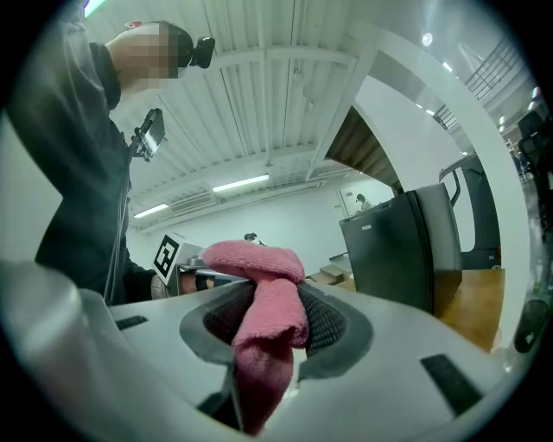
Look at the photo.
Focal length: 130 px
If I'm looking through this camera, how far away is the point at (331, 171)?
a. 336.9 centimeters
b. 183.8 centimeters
a
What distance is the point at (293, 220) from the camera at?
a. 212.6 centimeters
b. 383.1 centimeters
b
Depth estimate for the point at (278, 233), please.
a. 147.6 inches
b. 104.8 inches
a
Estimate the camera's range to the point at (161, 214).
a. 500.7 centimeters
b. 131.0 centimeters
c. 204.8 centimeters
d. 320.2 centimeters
d
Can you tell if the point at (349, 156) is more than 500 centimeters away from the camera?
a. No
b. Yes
a
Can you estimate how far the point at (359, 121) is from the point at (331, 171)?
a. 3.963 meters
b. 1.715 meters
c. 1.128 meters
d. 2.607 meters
b
